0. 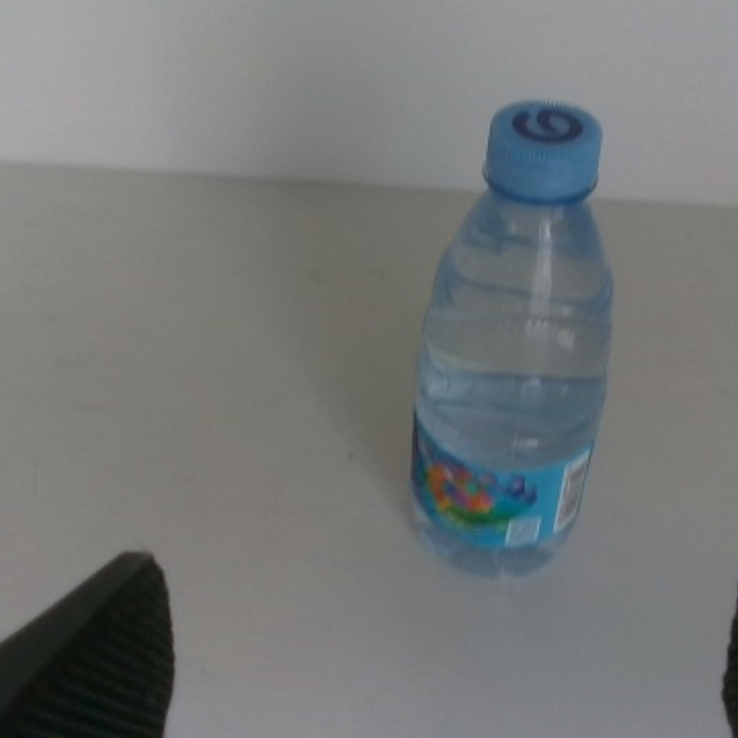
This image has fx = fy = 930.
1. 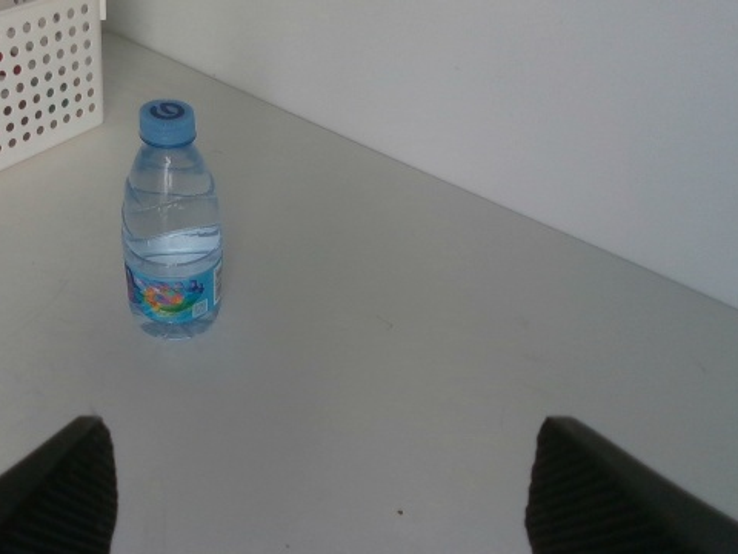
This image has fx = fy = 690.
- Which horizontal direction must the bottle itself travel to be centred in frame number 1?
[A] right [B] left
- A
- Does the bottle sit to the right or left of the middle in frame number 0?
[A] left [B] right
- B
